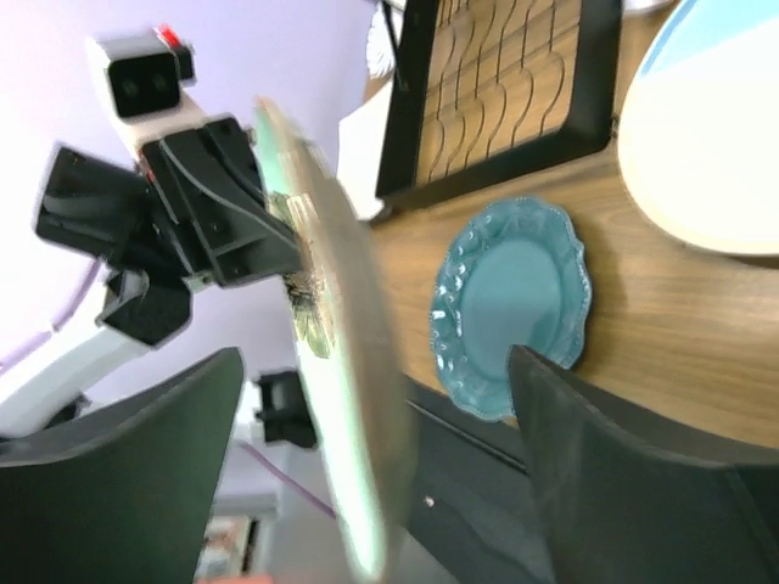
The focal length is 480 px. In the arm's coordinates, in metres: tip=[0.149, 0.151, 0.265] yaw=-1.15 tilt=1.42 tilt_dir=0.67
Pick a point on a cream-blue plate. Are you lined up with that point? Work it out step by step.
Cream-blue plate: at (513, 282)
Where the gripper would land if lowered vertically: (755, 415)
Gap right in the image ≈ -0.160 m
Gap up in the image ≈ 0.145 m
Image right, in the arm's axes = (cos(yaw), sin(yaw)) = (cos(-1.15), sin(-1.15)) = (0.408, -0.913)
Image up, in the arm's axes = (-sin(yaw), cos(yaw)) = (0.913, 0.408)
Move = gap right · image right + gap up · image up = -0.160 · (0.408, -0.913) + 0.145 · (0.913, 0.408) = (0.067, 0.205) m
New position = tip + move = (0.149, 0.151) + (0.067, 0.205) = (0.216, 0.356) m
Distance to move = √(0.067² + 0.205²) = 0.216 m
Lined up (within 0.02 m)? 0.216 ≥ 0.02, so no
